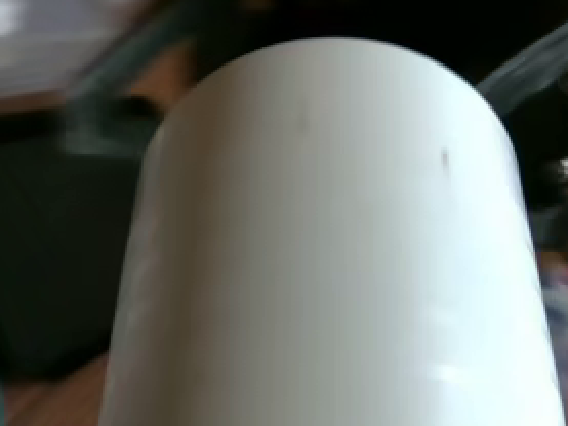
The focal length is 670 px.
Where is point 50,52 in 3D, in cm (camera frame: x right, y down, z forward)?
(-17.7, -12.2, 53.0)

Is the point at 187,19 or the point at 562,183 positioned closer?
the point at 562,183

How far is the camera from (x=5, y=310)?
480mm

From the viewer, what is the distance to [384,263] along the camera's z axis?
74mm

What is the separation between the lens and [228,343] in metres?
0.071

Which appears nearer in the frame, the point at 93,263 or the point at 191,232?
the point at 191,232

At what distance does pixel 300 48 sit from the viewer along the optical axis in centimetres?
9.6

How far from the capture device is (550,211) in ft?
0.534

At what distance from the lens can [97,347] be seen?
1.754 ft

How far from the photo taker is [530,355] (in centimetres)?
7.8

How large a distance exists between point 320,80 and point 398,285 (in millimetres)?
33

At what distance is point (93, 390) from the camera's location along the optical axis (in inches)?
20.47

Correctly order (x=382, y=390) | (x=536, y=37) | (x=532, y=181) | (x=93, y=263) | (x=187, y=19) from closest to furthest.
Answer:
(x=382, y=390) < (x=536, y=37) < (x=532, y=181) < (x=187, y=19) < (x=93, y=263)

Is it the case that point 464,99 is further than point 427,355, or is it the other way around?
point 464,99

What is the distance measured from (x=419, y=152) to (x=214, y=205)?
0.027m

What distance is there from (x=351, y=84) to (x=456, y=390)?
4.3 cm

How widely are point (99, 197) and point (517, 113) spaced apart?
0.496 meters

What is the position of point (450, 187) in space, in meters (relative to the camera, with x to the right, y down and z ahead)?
(0.021, -0.003, 0.085)

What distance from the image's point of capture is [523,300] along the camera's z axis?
0.271 ft

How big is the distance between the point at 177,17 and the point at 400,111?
10.7 cm

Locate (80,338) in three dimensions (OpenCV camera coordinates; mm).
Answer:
(-158, 99, 526)

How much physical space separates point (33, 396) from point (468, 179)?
45.8cm

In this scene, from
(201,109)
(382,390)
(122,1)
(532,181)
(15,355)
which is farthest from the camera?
(122,1)
